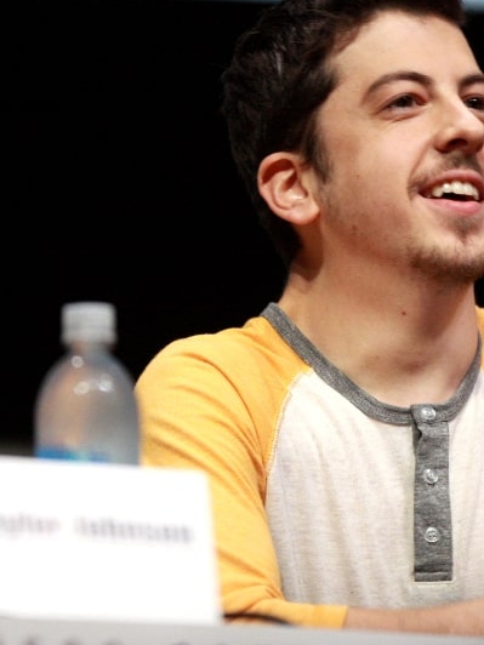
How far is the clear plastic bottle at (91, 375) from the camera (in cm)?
452.6
